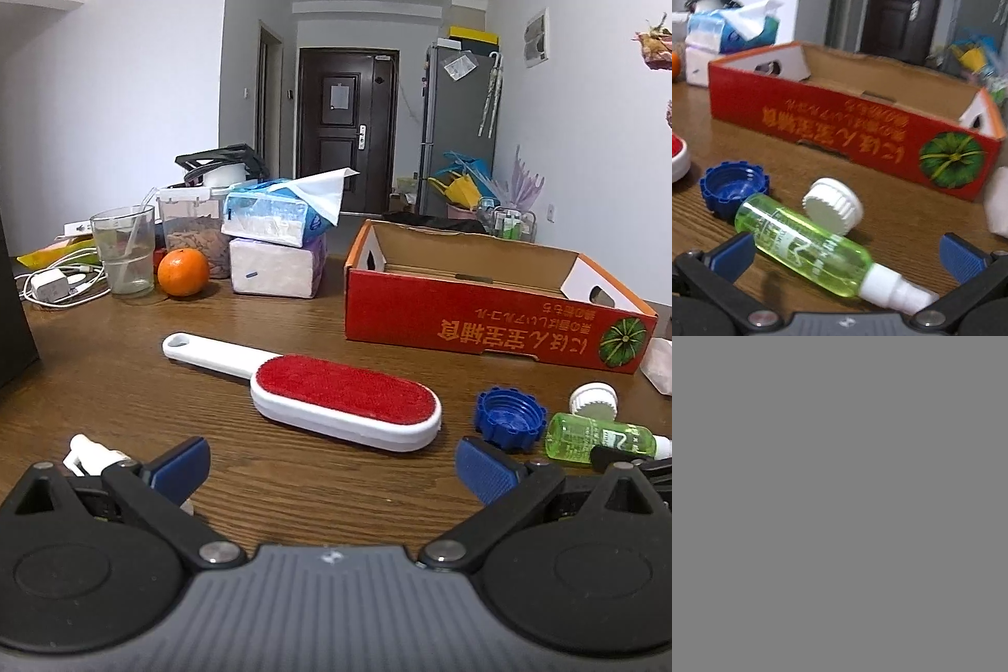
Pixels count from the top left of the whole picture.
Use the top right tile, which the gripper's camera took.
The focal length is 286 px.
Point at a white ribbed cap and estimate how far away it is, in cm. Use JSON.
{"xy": [833, 205], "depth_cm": 17.7}
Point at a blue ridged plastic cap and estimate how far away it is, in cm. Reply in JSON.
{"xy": [734, 184], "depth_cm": 20.5}
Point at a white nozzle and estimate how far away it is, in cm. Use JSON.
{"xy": [881, 285], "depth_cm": 14.1}
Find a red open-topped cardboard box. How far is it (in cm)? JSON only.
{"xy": [847, 136], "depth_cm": 27.1}
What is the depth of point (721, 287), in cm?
6.6
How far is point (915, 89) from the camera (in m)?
0.44
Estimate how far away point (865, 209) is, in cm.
22.9
